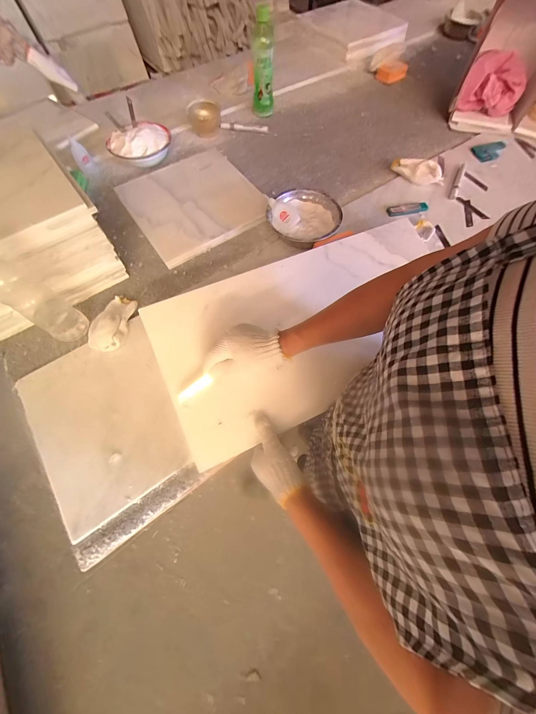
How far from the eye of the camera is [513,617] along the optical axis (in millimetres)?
109

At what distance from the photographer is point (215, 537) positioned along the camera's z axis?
100.8cm

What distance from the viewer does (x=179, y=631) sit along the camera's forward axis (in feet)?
2.929

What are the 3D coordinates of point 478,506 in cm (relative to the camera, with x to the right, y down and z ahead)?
(10.3, 7.3, 12.3)

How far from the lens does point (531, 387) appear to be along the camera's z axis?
0.436 feet

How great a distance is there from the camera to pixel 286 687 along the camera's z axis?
2.848 ft

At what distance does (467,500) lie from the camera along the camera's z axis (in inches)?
4.99

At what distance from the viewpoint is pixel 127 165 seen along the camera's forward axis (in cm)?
67.2

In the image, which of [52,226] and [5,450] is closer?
[52,226]

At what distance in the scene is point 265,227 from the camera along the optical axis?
60.6 centimetres

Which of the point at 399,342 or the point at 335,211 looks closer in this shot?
the point at 399,342

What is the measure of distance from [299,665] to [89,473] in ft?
3.629

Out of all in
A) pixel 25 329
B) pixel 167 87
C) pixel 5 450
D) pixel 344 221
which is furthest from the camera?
pixel 5 450

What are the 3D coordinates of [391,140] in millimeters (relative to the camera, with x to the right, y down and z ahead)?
(367, -642, 751)

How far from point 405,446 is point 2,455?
1.598m

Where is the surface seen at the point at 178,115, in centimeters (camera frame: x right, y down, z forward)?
(-28.5, -76.9, 80.5)

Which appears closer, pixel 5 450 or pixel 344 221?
pixel 344 221

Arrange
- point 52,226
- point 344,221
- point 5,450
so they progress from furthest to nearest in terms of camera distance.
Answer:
1. point 5,450
2. point 344,221
3. point 52,226

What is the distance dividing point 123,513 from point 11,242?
46.2cm

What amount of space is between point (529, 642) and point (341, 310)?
0.313 m

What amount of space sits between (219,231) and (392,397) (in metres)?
0.560

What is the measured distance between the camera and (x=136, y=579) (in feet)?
3.097

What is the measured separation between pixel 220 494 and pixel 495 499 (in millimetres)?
1103
